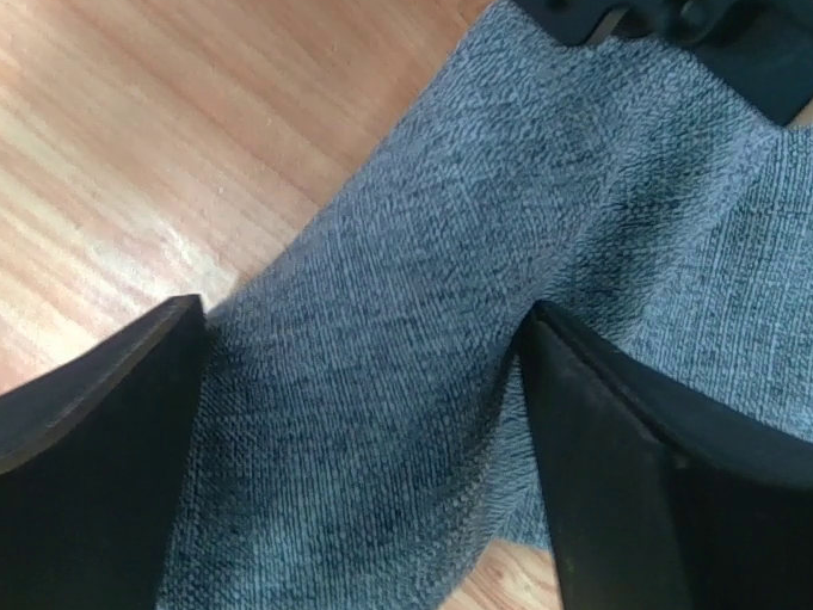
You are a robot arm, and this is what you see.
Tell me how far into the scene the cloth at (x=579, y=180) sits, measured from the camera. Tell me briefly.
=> 13.6 centimetres or so.
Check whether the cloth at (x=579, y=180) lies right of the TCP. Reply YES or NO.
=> YES
